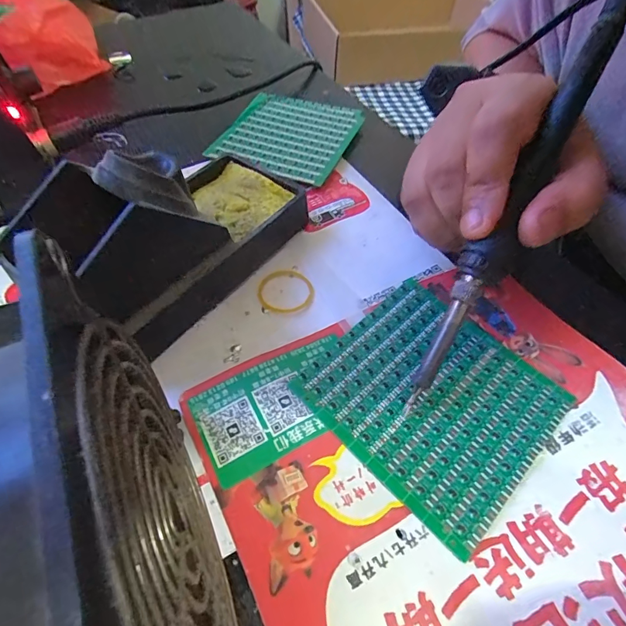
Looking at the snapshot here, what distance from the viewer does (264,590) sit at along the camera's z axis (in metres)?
0.147

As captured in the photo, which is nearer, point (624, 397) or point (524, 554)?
point (524, 554)

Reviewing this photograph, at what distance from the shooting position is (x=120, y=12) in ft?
3.449

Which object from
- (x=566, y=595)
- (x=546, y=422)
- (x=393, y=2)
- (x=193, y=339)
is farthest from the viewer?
(x=393, y=2)

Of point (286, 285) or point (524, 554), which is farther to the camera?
point (286, 285)

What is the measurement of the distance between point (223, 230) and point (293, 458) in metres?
0.119

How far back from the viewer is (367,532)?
0.515 feet

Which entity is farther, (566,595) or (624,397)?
(624,397)

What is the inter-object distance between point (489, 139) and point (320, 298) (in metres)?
0.114

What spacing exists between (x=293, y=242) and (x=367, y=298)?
0.062m

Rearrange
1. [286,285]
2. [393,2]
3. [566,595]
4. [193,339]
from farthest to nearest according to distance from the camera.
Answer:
1. [393,2]
2. [286,285]
3. [193,339]
4. [566,595]

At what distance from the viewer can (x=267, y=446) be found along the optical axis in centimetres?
17.6

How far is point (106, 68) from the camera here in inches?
14.80

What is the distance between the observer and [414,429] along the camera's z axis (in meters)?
0.180

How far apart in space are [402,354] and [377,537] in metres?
0.083

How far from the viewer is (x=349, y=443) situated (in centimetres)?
17.6

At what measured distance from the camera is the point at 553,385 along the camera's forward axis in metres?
0.194

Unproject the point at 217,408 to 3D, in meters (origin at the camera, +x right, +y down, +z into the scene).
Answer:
(-0.044, 0.044, 0.186)

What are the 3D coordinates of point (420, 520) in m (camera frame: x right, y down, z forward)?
(0.043, 0.083, 0.159)

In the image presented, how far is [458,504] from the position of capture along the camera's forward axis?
0.164m

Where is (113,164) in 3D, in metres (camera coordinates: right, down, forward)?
(-0.086, -0.064, 0.173)

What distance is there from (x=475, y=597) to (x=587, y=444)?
8.4cm

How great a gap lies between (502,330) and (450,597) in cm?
12.9
